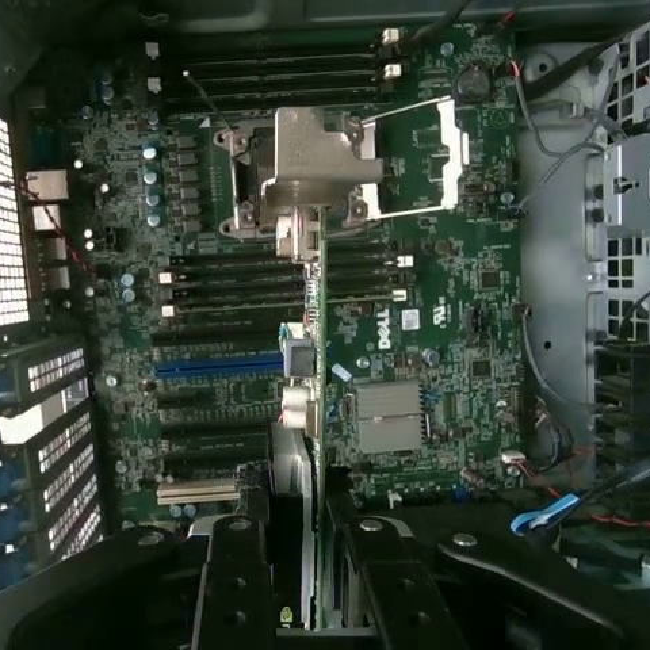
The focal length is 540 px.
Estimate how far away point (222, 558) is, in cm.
9.2
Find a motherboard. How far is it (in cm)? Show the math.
Location: (160, 129)
Edges: (75, 290), (519, 263)
Span in pixels = √((519 − 75)² + (290 − 263)²) = 445 px
Real span ≈ 29.0 cm
Distance = focal length × real span / span in pixels = 540 × 29.0 / 445 = 35.2 cm
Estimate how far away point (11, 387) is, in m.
0.24
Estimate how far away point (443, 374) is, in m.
0.36
